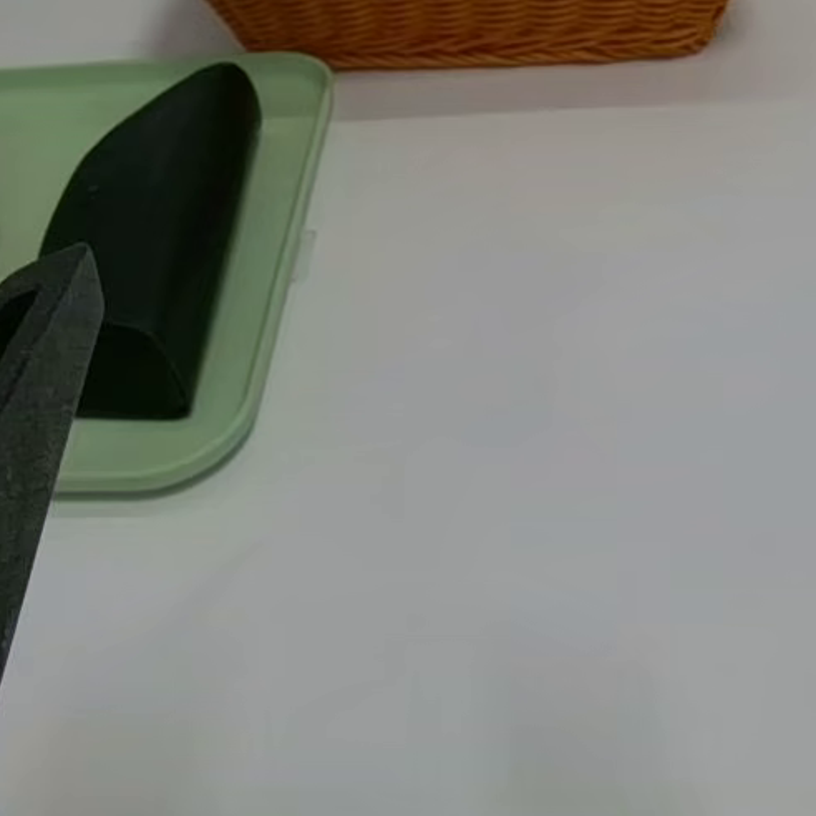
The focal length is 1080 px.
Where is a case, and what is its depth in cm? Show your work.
Position in the image: (158, 228)
Edges: (54, 215), (226, 258)
Size in the image = √((226 - 54)² + (258 - 215)²) = 177 px
Physical size ≈ 6.6 cm
Distance from the camera = focal length × physical size / size in the image = 1080 × 6.6 / 177 = 40.3 cm
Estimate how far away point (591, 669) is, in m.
0.27
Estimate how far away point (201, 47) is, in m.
0.56
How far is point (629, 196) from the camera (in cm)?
42.0
